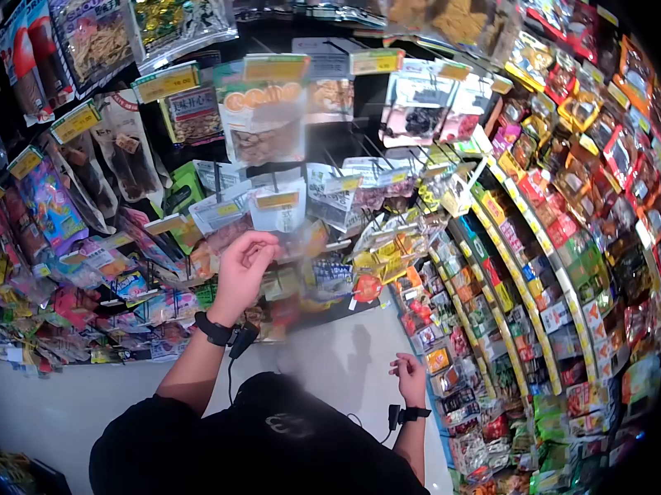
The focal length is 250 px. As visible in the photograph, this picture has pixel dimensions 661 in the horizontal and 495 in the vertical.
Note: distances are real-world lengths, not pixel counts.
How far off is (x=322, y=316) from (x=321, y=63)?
4.780 feet

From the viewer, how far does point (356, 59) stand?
285 millimetres

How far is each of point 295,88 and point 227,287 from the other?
360mm

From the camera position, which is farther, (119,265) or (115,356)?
(115,356)

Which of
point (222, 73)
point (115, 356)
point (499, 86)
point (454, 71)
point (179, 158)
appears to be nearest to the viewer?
point (222, 73)

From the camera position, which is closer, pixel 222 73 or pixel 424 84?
pixel 222 73

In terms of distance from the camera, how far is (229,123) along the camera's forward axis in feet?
1.255

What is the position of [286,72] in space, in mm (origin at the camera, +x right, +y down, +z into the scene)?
(-54, -235, 278)

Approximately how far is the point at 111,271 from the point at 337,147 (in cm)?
79.9

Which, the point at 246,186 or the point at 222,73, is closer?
the point at 222,73

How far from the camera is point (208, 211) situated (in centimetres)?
45.4

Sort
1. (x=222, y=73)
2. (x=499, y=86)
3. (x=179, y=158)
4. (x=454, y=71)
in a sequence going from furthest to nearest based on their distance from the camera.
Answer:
(x=179, y=158) → (x=499, y=86) → (x=454, y=71) → (x=222, y=73)

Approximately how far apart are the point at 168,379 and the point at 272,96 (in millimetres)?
515

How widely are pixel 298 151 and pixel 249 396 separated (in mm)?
670

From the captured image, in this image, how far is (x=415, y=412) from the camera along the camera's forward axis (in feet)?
1.600

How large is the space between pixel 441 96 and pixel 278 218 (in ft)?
1.593

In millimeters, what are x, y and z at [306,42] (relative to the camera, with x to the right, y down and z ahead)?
(-39, -437, 408)

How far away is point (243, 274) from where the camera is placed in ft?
1.213

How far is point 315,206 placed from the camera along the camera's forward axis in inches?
28.90

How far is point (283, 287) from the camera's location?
1058 millimetres

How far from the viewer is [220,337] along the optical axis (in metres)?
0.362

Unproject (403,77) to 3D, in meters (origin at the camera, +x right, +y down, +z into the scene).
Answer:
(0.155, -0.335, 0.407)

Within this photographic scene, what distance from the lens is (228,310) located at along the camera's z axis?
14.59 inches
